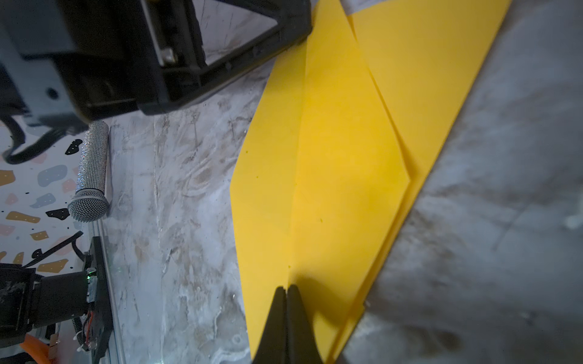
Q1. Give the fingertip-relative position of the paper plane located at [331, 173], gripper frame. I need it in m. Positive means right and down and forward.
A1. 0.020, -0.050, 0.019

